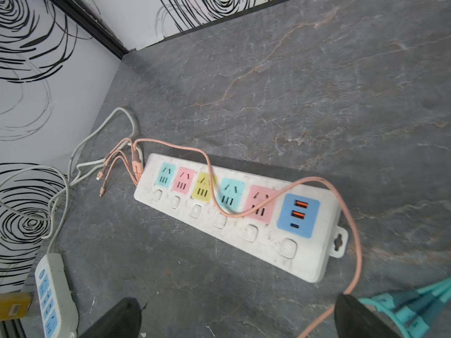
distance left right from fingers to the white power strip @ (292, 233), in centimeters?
From here, 5.4cm right.
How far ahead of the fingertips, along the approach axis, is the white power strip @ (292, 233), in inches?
Approx. 3.8in.
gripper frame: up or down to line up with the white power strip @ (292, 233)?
Shift down.
